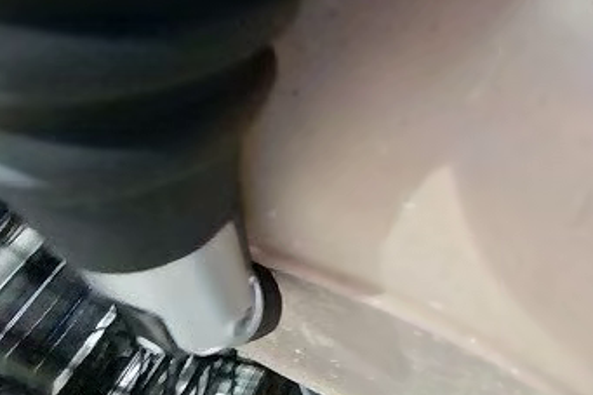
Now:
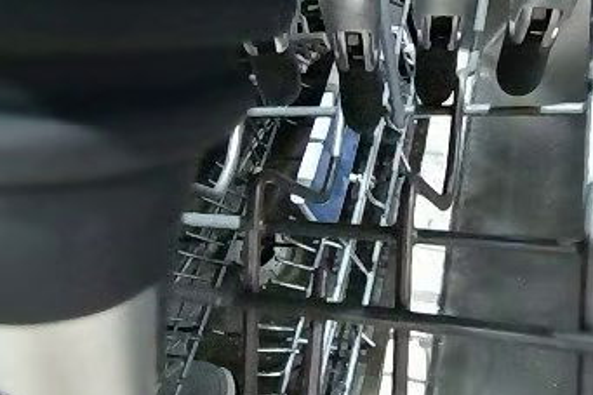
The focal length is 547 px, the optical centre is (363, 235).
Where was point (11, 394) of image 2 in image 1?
moved
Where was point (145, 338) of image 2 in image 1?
moved
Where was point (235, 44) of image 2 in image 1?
on the gripper
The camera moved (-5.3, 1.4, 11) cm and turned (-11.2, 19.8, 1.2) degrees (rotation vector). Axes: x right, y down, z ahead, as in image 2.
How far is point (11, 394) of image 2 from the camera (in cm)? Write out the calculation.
In image 1: it moved, so can't triangulate
Depth by eye ≈ 4.7 cm
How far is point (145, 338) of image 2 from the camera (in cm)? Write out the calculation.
In image 1: it moved, so can't triangulate
Depth by eye ≈ 5.0 cm
